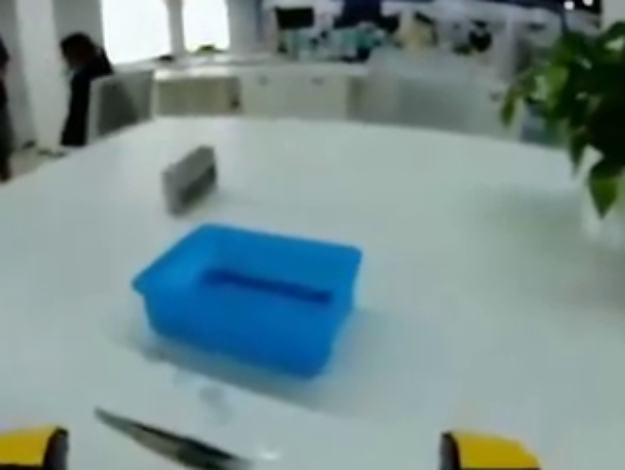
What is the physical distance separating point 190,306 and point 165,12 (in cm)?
613.2

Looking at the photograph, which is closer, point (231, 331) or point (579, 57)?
point (231, 331)

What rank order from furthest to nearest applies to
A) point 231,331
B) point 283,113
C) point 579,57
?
1. point 283,113
2. point 579,57
3. point 231,331

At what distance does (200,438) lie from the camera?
242 mm

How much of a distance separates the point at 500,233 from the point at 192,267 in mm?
393

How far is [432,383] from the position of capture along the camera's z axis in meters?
0.291

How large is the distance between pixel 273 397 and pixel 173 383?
0.078 metres

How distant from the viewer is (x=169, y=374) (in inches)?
11.55

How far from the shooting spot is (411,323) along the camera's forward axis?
0.355 metres

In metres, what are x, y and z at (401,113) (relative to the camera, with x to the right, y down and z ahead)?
(0.383, -0.505, 1.645)

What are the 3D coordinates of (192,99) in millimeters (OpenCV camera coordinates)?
(-1095, -1277, 3572)

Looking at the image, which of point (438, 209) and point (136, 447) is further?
point (438, 209)

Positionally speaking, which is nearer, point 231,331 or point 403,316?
point 231,331

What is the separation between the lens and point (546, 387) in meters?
0.277

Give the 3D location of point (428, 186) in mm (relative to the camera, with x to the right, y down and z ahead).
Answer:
(194, -79, 661)

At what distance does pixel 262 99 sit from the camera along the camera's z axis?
2.814 m

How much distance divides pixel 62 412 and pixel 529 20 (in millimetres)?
6126

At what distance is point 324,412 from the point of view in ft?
0.881

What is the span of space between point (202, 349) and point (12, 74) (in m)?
4.901

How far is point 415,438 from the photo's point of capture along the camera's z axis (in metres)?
0.247

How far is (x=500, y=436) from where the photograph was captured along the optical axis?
0.243 m

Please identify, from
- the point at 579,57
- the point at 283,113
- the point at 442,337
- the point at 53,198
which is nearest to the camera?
the point at 442,337

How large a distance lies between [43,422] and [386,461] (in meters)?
0.244
